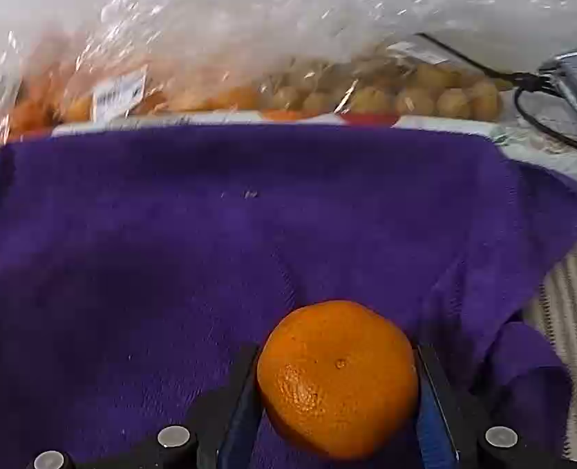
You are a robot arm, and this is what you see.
pixel of the mandarin: (338, 377)
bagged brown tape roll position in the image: Bagged brown tape roll not visible
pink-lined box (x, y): Pink-lined box not visible
